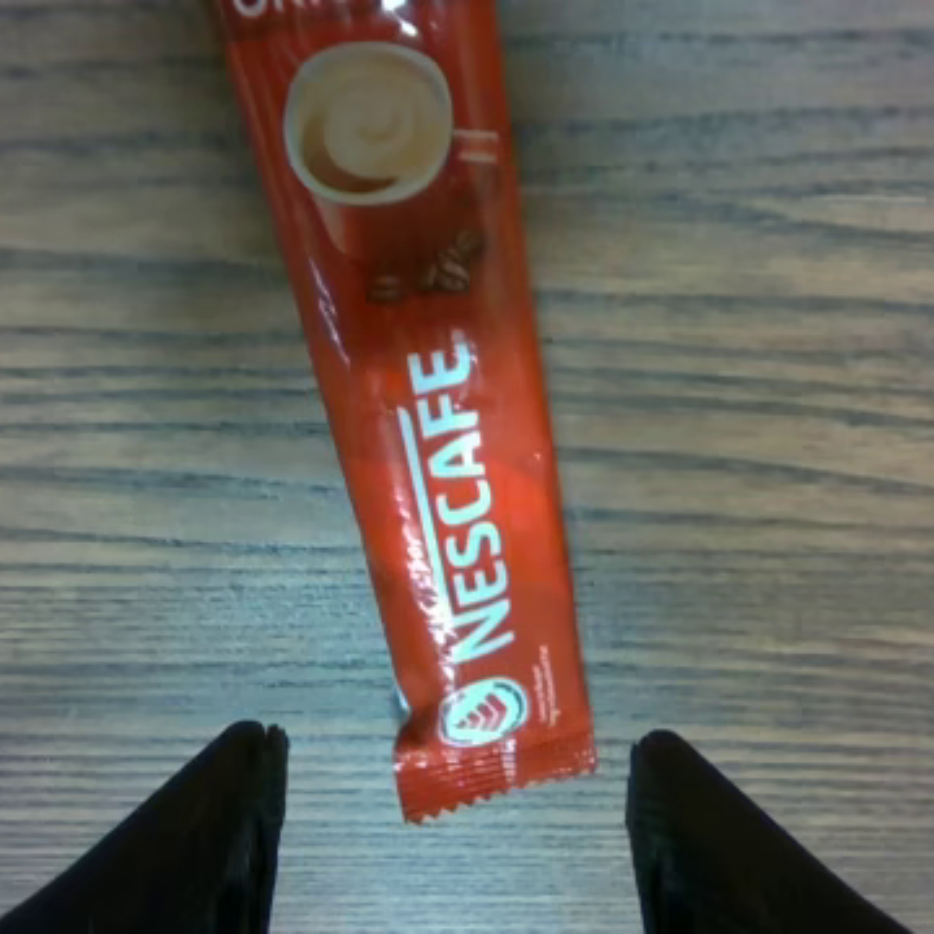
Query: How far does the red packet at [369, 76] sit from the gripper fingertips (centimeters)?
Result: 7.7
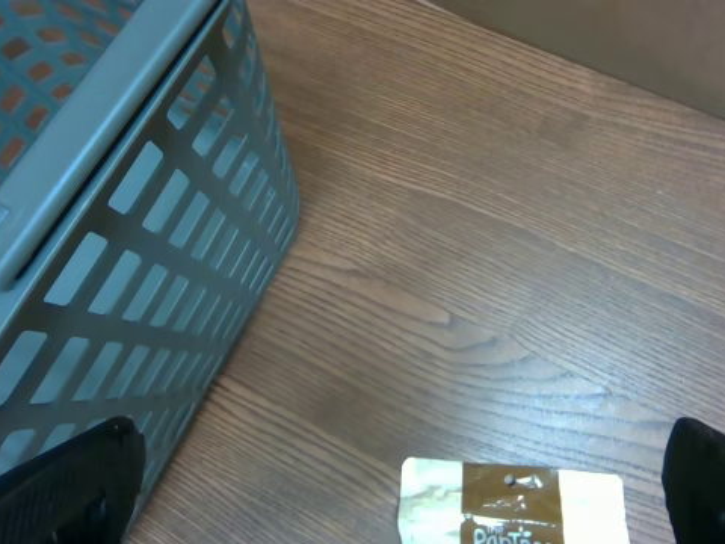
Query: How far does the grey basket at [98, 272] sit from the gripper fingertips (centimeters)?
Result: 12.6
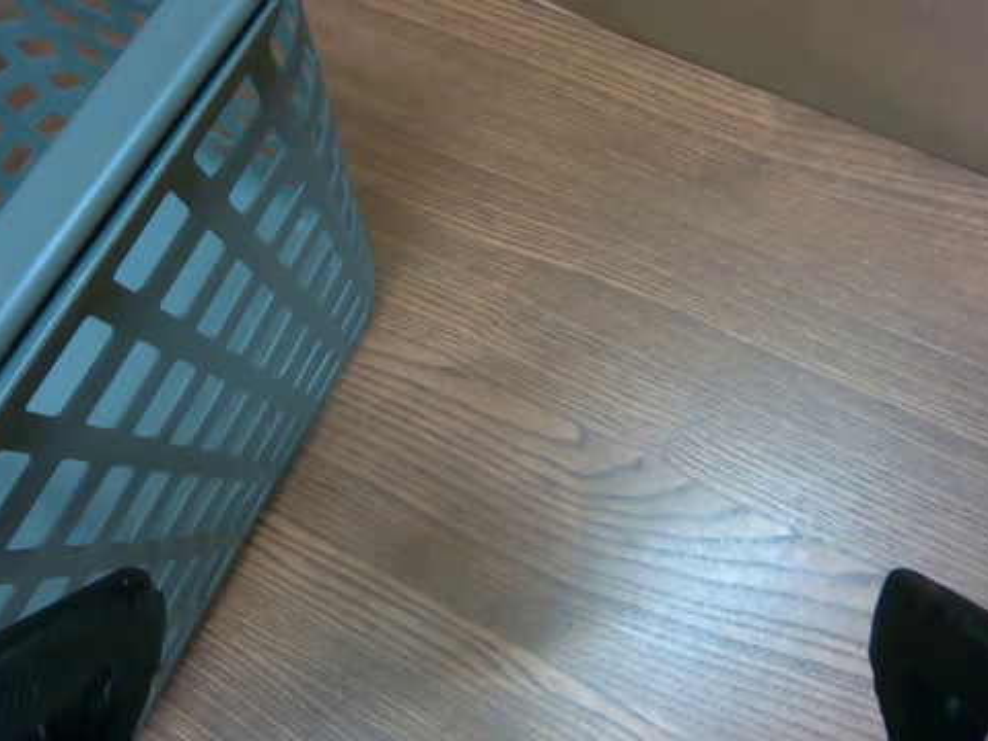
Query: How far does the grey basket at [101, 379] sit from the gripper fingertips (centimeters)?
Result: 12.8
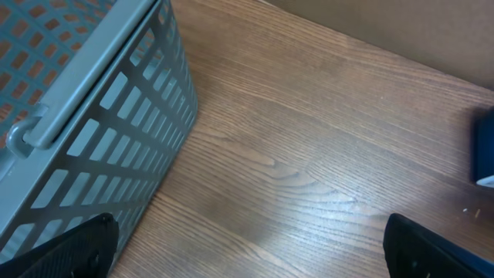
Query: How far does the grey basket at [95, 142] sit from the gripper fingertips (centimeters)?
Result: 12.7
